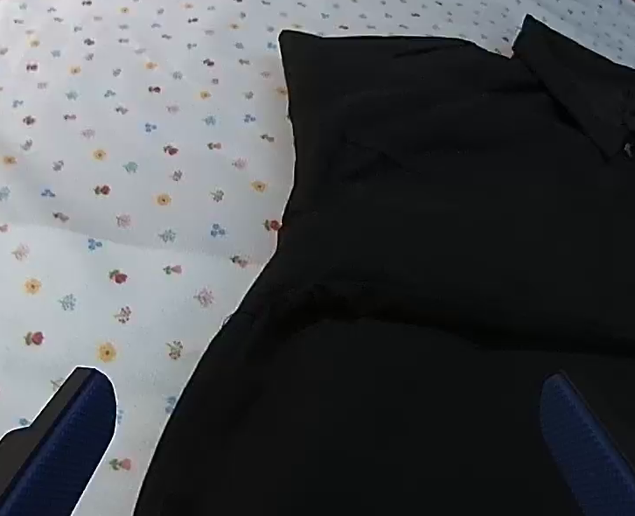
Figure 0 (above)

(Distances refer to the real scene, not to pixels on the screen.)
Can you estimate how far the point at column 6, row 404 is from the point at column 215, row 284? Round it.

About 4 in

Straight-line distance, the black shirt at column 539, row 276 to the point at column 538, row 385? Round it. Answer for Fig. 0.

About 2 in

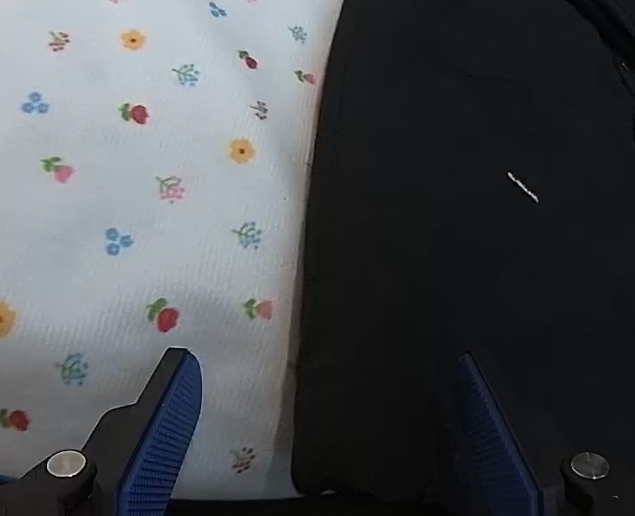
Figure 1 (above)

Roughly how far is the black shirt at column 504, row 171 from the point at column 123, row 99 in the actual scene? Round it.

About 6 in

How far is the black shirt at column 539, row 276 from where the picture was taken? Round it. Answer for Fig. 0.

About 10 in

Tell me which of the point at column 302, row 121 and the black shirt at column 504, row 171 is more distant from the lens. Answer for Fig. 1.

The black shirt at column 504, row 171

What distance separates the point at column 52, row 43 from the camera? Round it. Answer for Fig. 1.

About 5 in

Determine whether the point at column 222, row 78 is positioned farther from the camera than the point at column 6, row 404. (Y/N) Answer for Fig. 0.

Y

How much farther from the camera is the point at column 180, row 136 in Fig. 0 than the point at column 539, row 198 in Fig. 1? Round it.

3 in

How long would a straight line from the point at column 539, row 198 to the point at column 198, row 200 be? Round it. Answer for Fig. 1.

About 5 in

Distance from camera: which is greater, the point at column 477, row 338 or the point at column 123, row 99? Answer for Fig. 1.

The point at column 477, row 338

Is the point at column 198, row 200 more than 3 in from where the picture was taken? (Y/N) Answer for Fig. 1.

Y

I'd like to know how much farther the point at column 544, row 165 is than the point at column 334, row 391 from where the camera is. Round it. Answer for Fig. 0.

About 4 in

